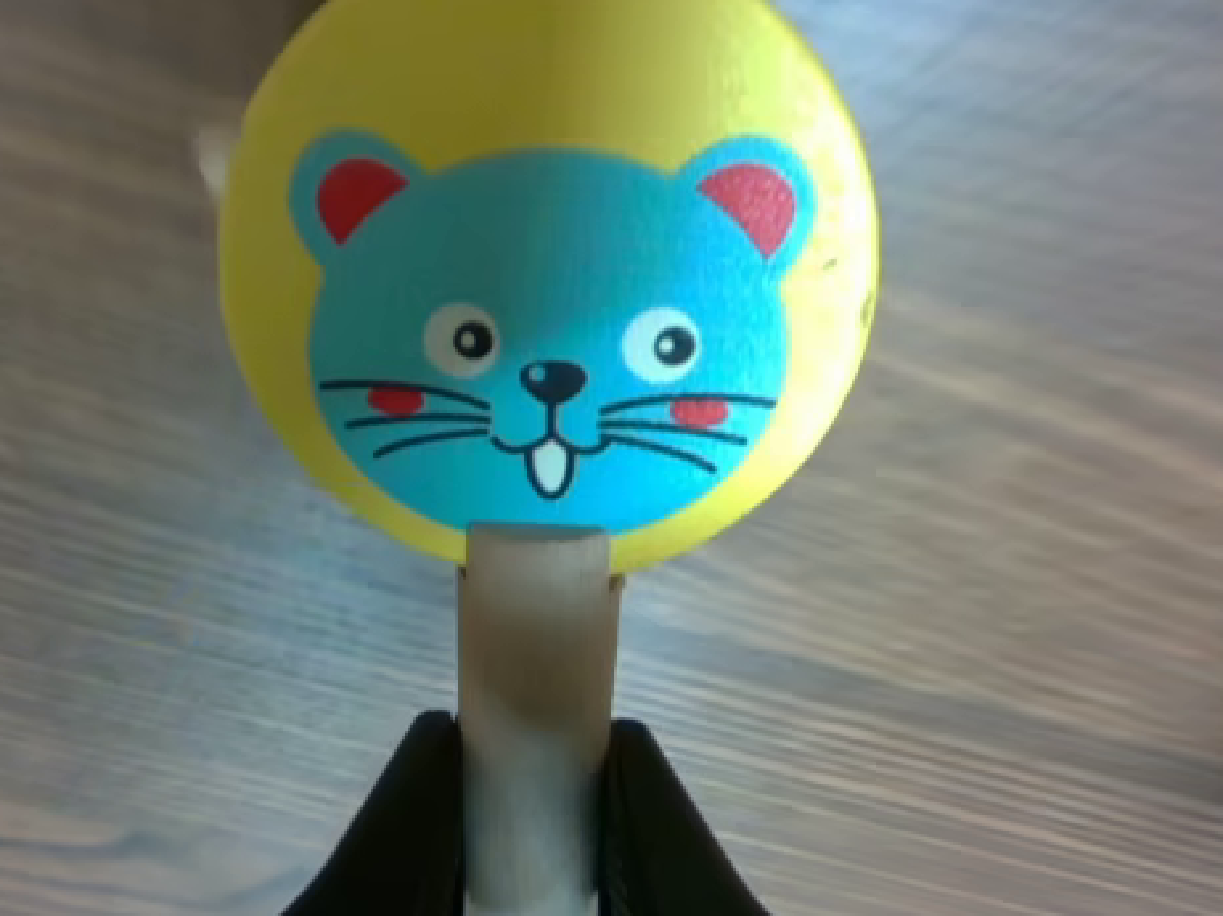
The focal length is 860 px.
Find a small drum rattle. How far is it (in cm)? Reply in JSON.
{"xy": [551, 221], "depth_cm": 6.0}
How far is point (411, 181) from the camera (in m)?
0.060
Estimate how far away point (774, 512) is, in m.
0.154
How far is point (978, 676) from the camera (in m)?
0.170
